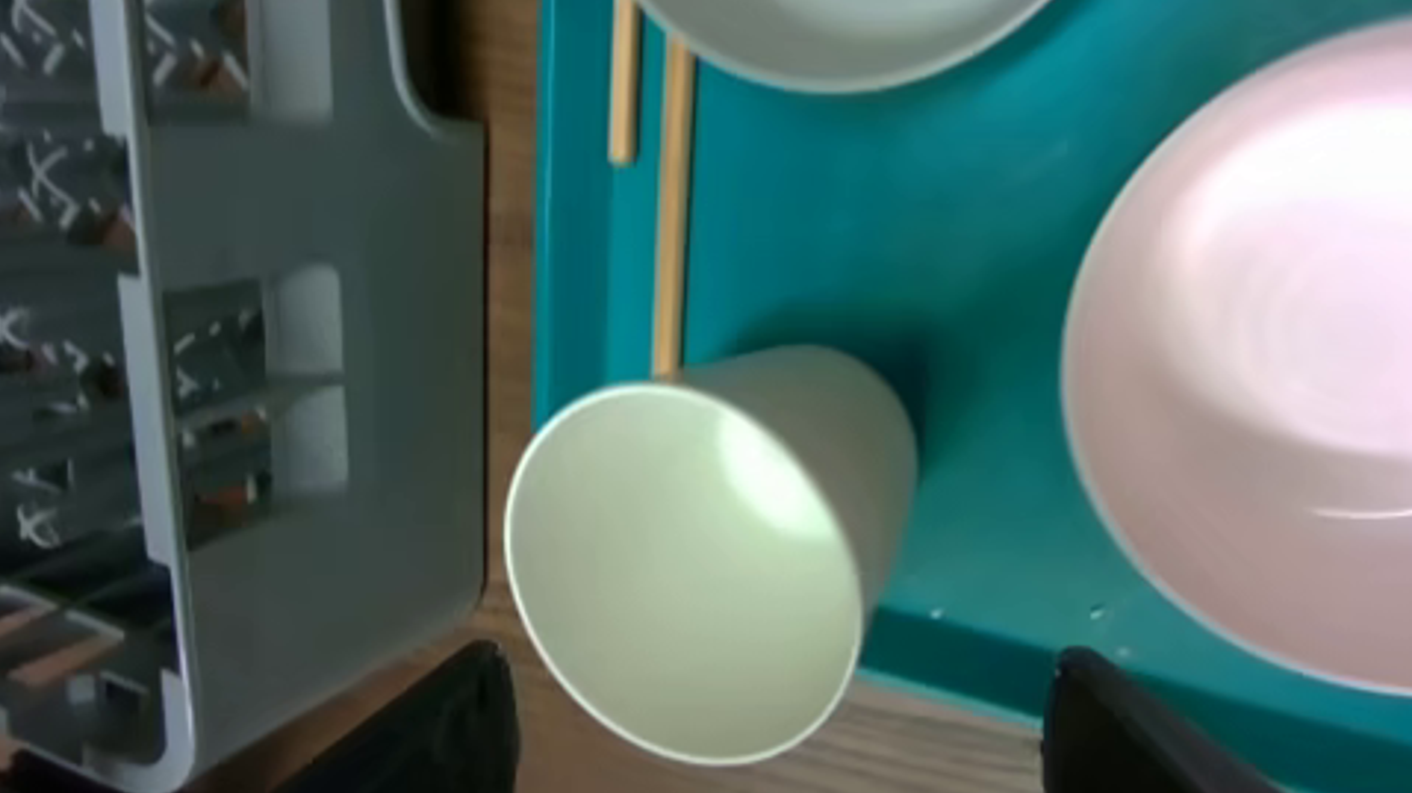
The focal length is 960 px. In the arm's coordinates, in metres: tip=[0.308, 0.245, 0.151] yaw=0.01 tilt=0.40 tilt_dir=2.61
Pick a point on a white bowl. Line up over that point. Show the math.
White bowl: at (1395, 331)
Where the gripper would land: (992, 357)
Offset right in the picture: about 0.084 m
Offset up in the picture: about 0.014 m
Picture right, in the arm's axes = (cos(yaw), sin(yaw)) = (cos(0.01), sin(0.01)) = (1.000, 0.010)
Picture up, in the arm's axes = (-sin(yaw), cos(yaw)) = (-0.010, 1.000)
Move = offset right * picture right + offset up * picture up = 0.084 * (1.000, 0.010) + 0.014 * (-0.010, 1.000) = (0.084, 0.015) m
New position = tip + move = (0.308, 0.245) + (0.084, 0.015) = (0.392, 0.260) m
Distance to move = sqrt(0.084^2 + 0.015^2) = 0.085 m
Already lined up (within 0.02 m)? 0.085 >= 0.02, so no
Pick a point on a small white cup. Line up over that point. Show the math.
Small white cup: at (714, 481)
Where the gripper would land: (992, 357)
Offset right in the picture: about -0.064 m
Offset up in the picture: about -0.033 m
Picture right, in the arm's axes = (cos(yaw), sin(yaw)) = (cos(0.01), sin(0.01)) = (1.000, 0.010)
Picture up, in the arm's axes = (-sin(yaw), cos(yaw)) = (-0.010, 1.000)
Move = offset right * picture right + offset up * picture up = -0.064 * (1.000, 0.010) + (-0.033) * (-0.010, 1.000) = (-0.064, -0.034) m
New position = tip + move = (0.308, 0.245) + (-0.064, -0.034) = (0.244, 0.211) m
Distance to move = sqrt((-0.064)^2 + (-0.034)^2) = 0.072 m
Already lined up (within 0.02 m)? 0.072 >= 0.02, so no
